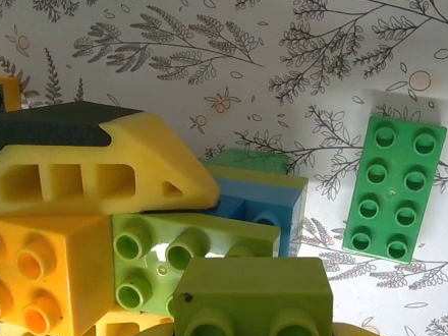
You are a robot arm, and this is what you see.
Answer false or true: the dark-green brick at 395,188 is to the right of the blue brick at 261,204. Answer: true
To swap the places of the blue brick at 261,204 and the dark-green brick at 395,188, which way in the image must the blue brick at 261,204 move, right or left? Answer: right
